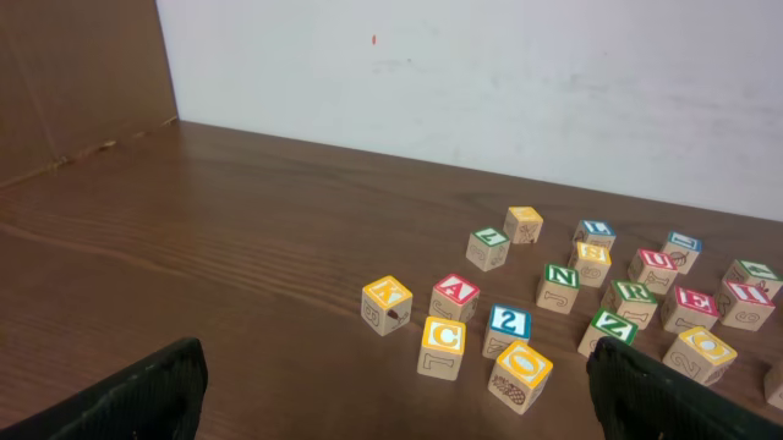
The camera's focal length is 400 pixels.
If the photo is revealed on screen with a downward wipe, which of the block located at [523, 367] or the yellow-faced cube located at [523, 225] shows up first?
the yellow-faced cube
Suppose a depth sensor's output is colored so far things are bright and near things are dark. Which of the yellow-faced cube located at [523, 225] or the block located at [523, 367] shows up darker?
the block
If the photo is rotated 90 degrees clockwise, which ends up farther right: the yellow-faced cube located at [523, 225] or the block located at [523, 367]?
the yellow-faced cube
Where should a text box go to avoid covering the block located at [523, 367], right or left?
left
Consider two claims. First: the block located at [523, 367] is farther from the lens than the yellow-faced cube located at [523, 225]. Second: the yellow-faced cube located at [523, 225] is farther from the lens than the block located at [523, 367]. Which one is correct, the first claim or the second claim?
the second claim
